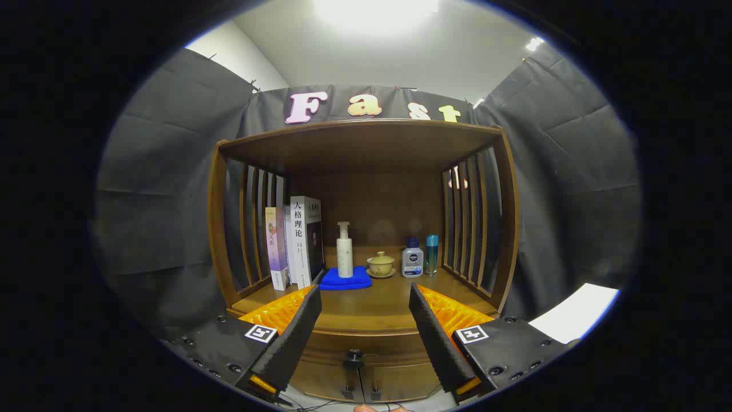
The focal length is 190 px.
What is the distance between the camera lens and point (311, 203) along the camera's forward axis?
0.472 m

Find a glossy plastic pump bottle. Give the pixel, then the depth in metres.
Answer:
(344, 252), 0.489 metres

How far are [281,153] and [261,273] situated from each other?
34.3 centimetres

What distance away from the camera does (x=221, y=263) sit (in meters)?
0.264

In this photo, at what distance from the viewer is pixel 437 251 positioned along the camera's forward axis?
502mm

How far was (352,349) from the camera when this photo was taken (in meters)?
0.235

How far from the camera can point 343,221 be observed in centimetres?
59.8

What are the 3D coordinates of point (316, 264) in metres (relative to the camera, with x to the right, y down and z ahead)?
(-0.144, 0.156, 0.475)

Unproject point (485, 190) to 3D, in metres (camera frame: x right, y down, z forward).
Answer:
(0.254, -0.059, 0.356)

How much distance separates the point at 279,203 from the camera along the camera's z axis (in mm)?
578

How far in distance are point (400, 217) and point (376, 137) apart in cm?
34.1

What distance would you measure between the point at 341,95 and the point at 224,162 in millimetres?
997

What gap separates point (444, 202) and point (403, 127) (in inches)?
14.42

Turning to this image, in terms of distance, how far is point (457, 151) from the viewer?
0.375m

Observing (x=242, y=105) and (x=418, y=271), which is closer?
(x=418, y=271)

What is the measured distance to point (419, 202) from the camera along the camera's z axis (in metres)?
0.598

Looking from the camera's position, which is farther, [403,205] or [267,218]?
[403,205]

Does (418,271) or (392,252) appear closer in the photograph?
(418,271)

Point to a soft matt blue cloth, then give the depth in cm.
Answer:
[345,280], 43.8 cm
